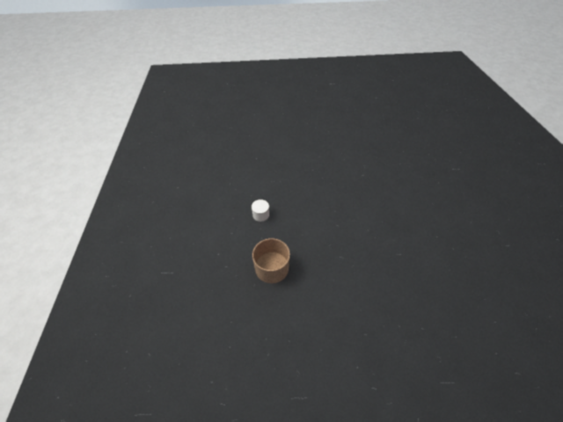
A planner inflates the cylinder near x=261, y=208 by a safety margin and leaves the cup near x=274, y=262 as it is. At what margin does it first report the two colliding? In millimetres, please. about 76 mm
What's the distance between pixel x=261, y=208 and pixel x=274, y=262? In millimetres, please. about 112 mm
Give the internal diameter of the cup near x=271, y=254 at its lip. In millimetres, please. about 59 mm
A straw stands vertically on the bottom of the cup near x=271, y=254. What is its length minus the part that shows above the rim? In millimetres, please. about 41 mm
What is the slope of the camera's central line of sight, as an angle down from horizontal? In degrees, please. about 51°
